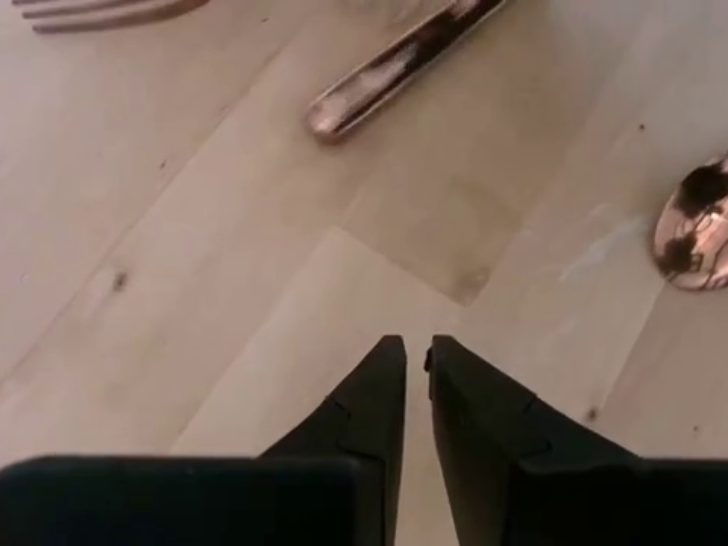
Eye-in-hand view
Tell me which of pixel (x=511, y=425) and pixel (x=402, y=166) sits nearer to the lens. Tell me briefly.
Answer:
pixel (x=511, y=425)
Find the depth of pixel (x=214, y=117). Give it in millimeters. Tell me briefly.
Answer:
Somewhere near 150 mm.
Estimate how far pixel (x=466, y=225) lies from pixel (x=402, y=166) in the physical scene. Give it in millimeters. Tell me briefly.
Answer:
About 26 mm apart.
Checking: how far is pixel (x=276, y=211) from pixel (x=511, y=425), in millimeters? Tell me briefly.
Answer:
99 mm
